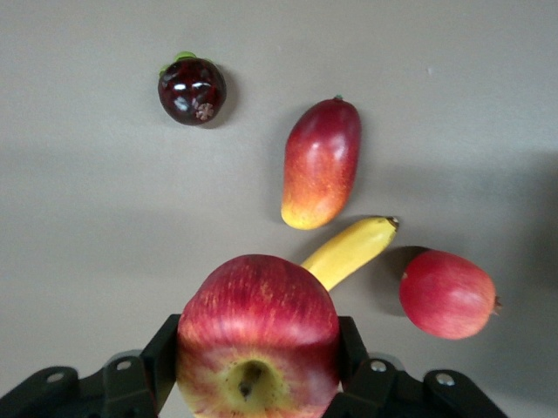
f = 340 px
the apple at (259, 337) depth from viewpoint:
4.8 inches
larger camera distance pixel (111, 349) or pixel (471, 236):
pixel (111, 349)
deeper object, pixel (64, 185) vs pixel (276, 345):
pixel (64, 185)
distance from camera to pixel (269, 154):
13.6 inches
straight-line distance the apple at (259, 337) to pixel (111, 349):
14.3 inches
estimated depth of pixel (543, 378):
13.9 inches
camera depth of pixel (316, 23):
12.6 inches
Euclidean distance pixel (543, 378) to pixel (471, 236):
6.8 inches
